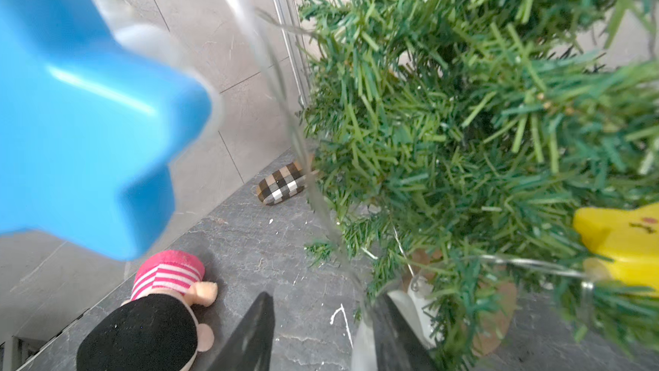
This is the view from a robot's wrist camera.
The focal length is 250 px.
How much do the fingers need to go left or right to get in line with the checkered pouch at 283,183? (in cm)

For the checkered pouch at 283,183: 8.6 centimetres to the left.

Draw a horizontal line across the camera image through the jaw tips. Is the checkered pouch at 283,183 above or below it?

The checkered pouch at 283,183 appears above the jaw tips in the camera image.

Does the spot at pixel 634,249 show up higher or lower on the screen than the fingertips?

The spot at pixel 634,249 is higher in the photo.

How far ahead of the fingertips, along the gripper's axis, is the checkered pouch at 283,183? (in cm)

Approximately 35.1 centimetres.

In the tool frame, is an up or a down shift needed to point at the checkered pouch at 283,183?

In the gripper frame, pointing straight at the checkered pouch at 283,183 requires the gripper to move down.

